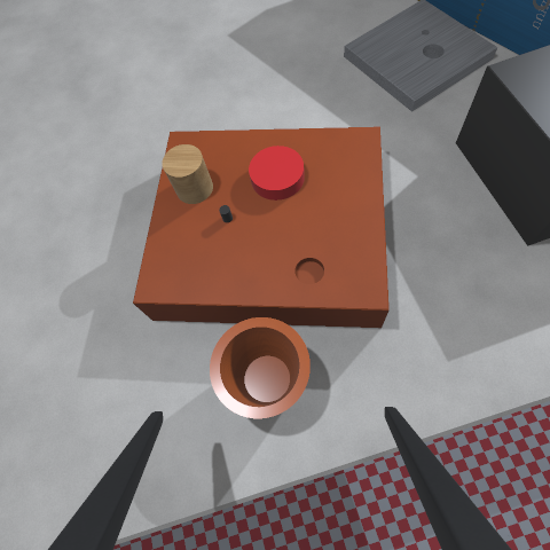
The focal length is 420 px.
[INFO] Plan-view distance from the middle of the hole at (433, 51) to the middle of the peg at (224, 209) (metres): 0.20 m
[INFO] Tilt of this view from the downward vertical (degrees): 25°
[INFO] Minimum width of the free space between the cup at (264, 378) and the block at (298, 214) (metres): 0.01 m
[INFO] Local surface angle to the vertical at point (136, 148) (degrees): 90°
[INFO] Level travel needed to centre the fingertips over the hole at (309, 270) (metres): 0.08 m
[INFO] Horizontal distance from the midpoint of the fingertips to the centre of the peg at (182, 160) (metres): 0.14 m
